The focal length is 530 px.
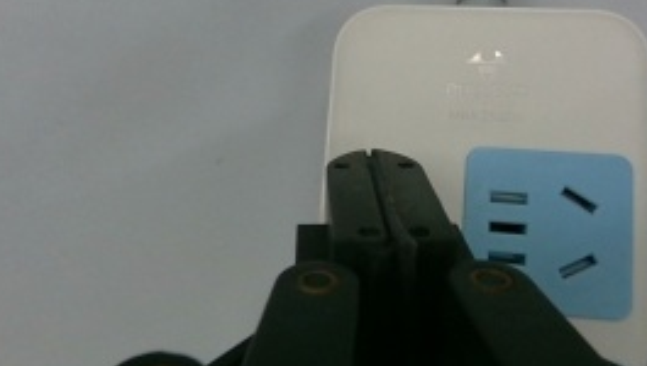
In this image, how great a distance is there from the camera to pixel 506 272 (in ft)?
0.241

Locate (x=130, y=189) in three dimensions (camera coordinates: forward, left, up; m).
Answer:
(0.158, 0.057, -0.002)

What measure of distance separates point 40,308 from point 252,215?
6.9 cm

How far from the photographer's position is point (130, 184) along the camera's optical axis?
0.519 feet

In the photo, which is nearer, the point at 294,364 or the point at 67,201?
the point at 294,364

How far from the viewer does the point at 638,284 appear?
0.354 ft

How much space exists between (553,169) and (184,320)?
0.344 feet

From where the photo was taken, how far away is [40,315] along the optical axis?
0.157 metres

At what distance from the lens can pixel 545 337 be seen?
0.200ft

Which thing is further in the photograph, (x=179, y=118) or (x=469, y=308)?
(x=179, y=118)

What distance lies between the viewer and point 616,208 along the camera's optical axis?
0.110 m

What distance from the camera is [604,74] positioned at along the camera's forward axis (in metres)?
0.113

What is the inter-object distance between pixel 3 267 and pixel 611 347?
0.164 meters

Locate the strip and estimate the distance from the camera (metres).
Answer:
(540,86), 0.115 metres

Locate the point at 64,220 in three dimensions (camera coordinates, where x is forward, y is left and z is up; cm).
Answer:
(16.0, 7.8, -1.1)

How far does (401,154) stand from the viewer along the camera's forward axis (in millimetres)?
117

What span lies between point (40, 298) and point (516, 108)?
0.467 feet

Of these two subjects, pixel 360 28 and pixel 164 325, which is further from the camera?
pixel 164 325
